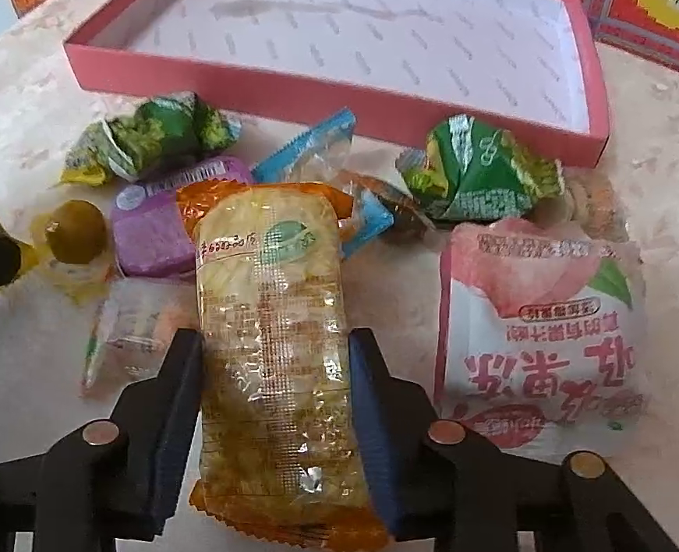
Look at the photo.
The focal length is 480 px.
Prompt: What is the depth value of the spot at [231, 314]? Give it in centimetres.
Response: 11.8 centimetres.

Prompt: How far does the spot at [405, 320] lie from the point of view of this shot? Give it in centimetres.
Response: Its depth is about 16.4 centimetres.

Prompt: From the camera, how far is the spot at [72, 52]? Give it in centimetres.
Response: 20.9 centimetres from the camera.

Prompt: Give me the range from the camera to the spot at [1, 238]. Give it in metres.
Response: Depth: 0.133 metres.

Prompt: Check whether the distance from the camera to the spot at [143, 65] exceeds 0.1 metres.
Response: Yep

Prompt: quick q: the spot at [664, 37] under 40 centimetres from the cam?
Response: Yep

